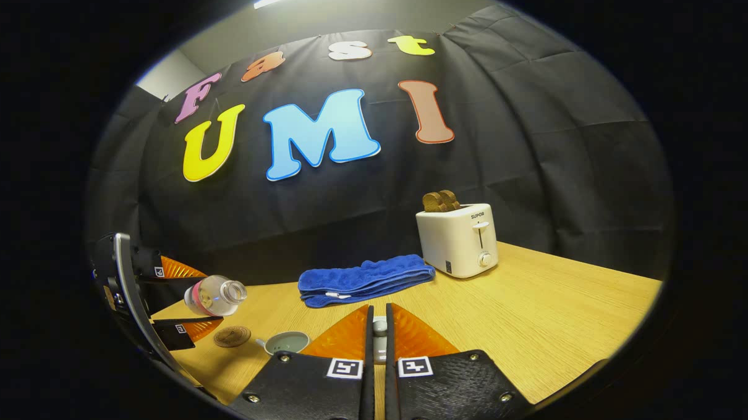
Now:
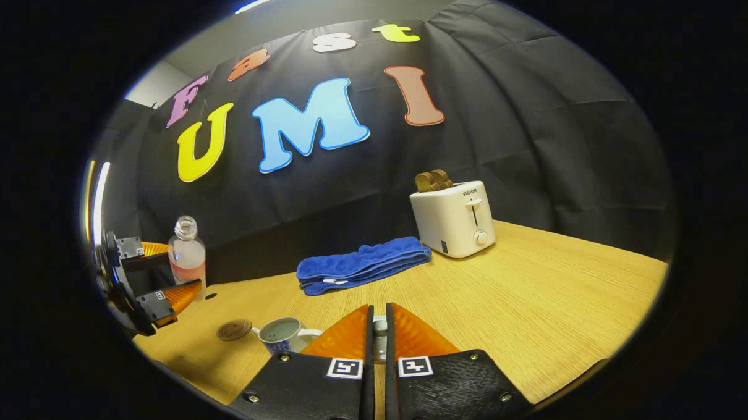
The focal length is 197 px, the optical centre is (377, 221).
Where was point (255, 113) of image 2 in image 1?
[266, 118]
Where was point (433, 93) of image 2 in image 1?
[444, 110]
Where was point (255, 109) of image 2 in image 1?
[267, 114]
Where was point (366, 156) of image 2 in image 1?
[374, 171]
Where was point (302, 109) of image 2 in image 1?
[314, 118]
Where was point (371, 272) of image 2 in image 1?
[375, 288]
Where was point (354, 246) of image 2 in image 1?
[357, 260]
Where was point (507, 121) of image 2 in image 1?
[515, 142]
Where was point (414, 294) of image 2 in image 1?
[418, 310]
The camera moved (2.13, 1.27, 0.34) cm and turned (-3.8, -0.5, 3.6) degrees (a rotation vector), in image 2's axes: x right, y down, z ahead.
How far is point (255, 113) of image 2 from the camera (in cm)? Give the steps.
Match in image 1: (266, 118)
Lens distortion: too large to triangulate
Estimated depth ≈ 52.5 cm
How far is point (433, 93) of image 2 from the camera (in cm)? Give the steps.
Match in image 1: (444, 110)
Lens distortion: too large to triangulate
Estimated depth ≈ 59.2 cm
